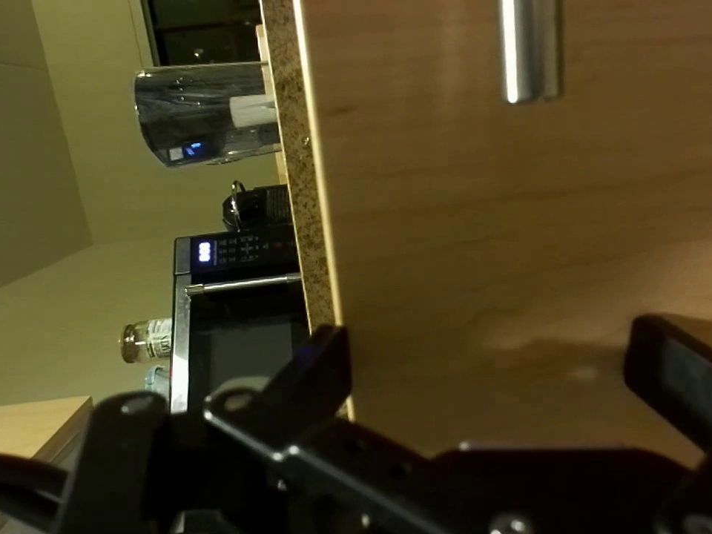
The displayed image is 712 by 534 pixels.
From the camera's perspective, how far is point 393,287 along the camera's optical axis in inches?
5.44

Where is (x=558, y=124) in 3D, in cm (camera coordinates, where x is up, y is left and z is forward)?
(3.4, -4.9, 12.9)

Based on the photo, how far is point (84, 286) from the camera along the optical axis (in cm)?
410.9

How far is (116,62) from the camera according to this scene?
4.678 metres

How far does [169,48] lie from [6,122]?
4.547 ft

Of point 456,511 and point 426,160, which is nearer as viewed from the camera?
point 456,511

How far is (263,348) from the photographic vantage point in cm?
95.2

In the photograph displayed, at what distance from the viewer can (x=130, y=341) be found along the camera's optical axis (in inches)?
46.24

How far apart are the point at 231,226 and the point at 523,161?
103.0 cm

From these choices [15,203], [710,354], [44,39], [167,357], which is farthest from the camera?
[44,39]

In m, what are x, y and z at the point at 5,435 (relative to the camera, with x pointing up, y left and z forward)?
(-0.332, 0.687, 1.100)

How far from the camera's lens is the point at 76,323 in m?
3.487

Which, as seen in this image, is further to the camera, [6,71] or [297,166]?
[6,71]

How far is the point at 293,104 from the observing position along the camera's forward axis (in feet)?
1.545

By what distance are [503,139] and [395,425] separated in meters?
0.081

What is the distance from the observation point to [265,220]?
1.126 meters

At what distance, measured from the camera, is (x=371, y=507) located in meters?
0.082

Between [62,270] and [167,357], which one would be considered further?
[62,270]

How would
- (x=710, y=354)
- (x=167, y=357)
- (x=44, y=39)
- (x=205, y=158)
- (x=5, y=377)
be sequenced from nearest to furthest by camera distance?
(x=710, y=354), (x=205, y=158), (x=167, y=357), (x=5, y=377), (x=44, y=39)

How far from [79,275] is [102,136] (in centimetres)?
131.2

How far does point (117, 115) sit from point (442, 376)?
5.267m

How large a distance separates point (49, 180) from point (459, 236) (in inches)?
204.43

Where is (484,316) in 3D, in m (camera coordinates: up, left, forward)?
(-0.013, -0.034, 0.141)
